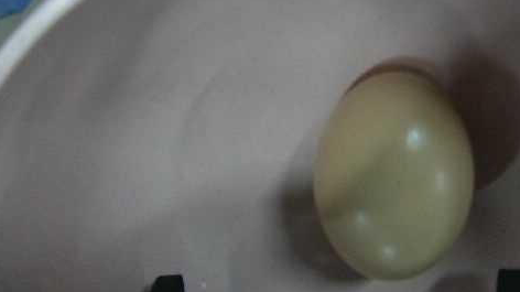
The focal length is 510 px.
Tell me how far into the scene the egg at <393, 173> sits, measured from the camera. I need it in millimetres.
127mm
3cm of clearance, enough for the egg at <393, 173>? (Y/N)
N
